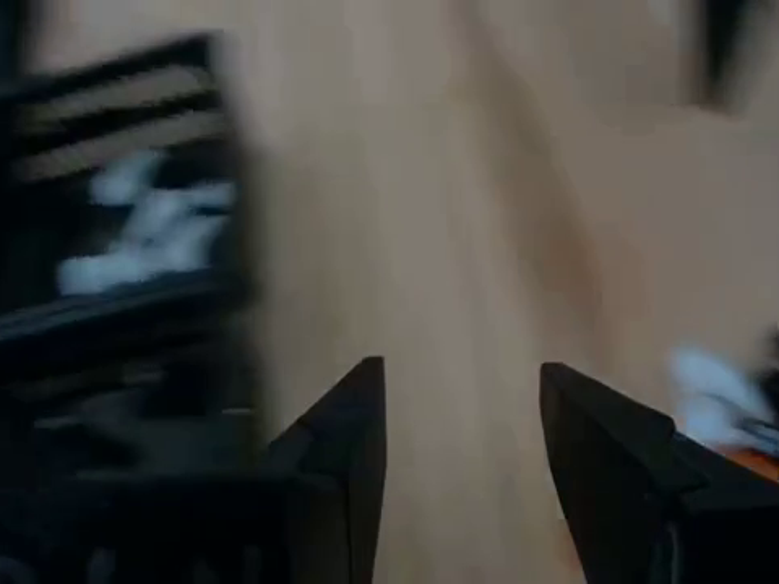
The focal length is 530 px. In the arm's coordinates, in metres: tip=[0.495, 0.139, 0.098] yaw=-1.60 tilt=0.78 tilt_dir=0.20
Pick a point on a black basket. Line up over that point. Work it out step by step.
Black basket: at (15, 148)
Where the gripper would land: (526, 445)
Offset right in the image ≈ -0.228 m
Offset up in the image ≈ 0.137 m
Image right, in the arm's axes = (cos(yaw), sin(yaw)) = (cos(-1.60), sin(-1.60)) = (-0.029, -1.000)
Image up, in the arm's axes = (-sin(yaw), cos(yaw)) = (1.000, -0.029)
Move = offset right × image right + offset up × image up = -0.228 × (-0.029, -1.000) + 0.137 × (1.000, -0.029) = (0.144, 0.224) m
Goal = tip + move = (0.495, 0.139) + (0.144, 0.224) = (0.639, 0.363) m
Length of the move = √(0.144² + 0.224²) = 0.266 m
Lined up before the move (within 0.02 m)? 0.266 ≥ 0.02, so no
